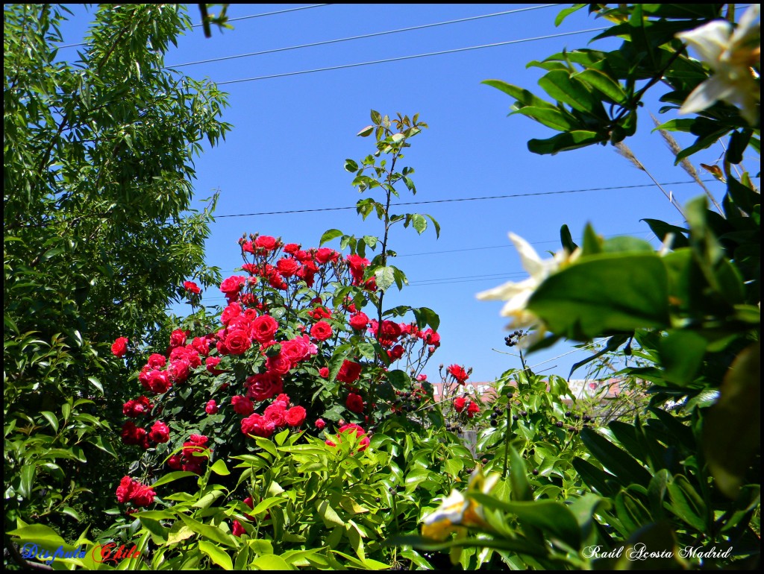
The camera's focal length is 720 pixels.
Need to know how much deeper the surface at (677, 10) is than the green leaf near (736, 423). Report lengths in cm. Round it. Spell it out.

Sixteen centimetres

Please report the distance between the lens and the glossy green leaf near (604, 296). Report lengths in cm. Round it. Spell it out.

Thirty-seven centimetres

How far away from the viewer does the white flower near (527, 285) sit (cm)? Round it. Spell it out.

Forty centimetres

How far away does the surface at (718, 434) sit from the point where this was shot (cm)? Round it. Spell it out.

Thirty-eight centimetres

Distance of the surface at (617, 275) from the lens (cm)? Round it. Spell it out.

Thirty-six centimetres

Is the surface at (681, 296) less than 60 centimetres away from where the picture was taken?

Yes

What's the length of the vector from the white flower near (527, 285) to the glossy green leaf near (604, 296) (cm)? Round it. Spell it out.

Four centimetres

